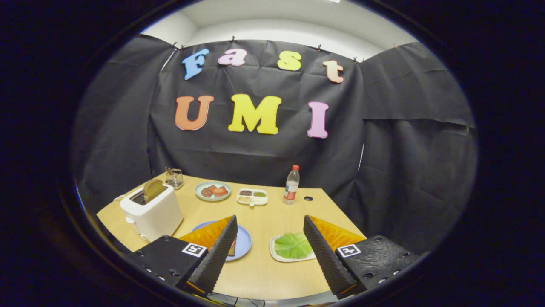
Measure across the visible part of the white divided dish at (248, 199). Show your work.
Actual size ≈ 15.6 cm
Opposite edges: (236, 197), (267, 197)
Apparent size = 267 − 236 = 31 px
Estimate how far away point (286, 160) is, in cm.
98.5
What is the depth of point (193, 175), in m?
0.907
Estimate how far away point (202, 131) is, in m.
0.862
